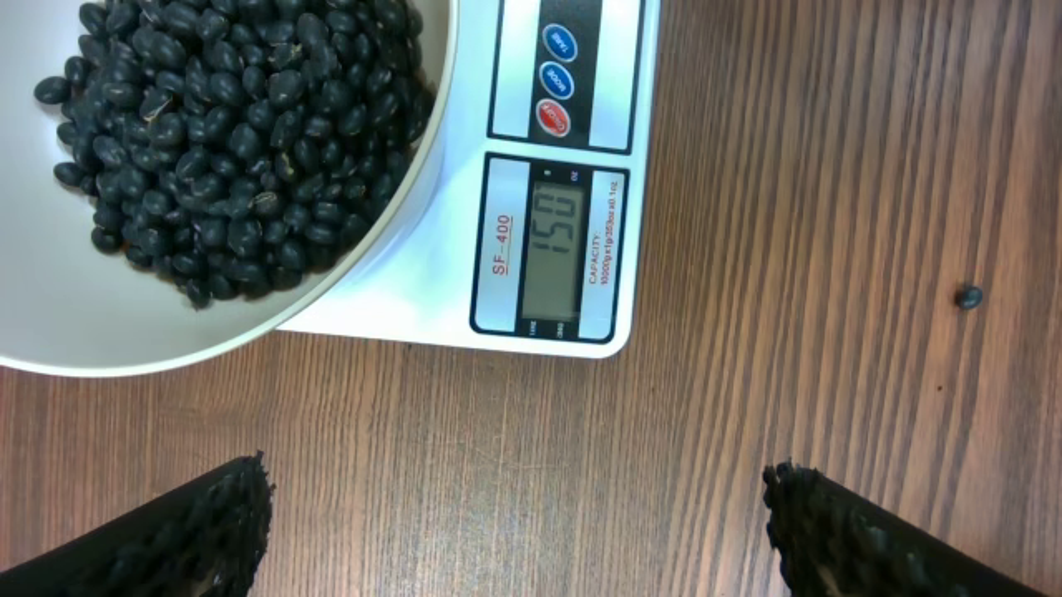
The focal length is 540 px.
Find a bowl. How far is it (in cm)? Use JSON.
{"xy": [97, 322], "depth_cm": 15.0}
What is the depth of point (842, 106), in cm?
21.7
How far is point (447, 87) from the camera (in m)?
0.12
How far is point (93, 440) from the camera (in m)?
0.23
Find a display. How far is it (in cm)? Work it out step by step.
Pixel: (551, 272)
Opposite edges: (549, 319), (558, 185)
Size in pixels = √((558 - 549)² + (319 - 185)²) = 134 px
True size ≈ 5.1 cm
Depth = focal length · true size / size in pixels = 540 · 5.1 / 134 = 20.6 cm
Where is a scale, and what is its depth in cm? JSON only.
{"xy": [506, 276], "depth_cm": 20.2}
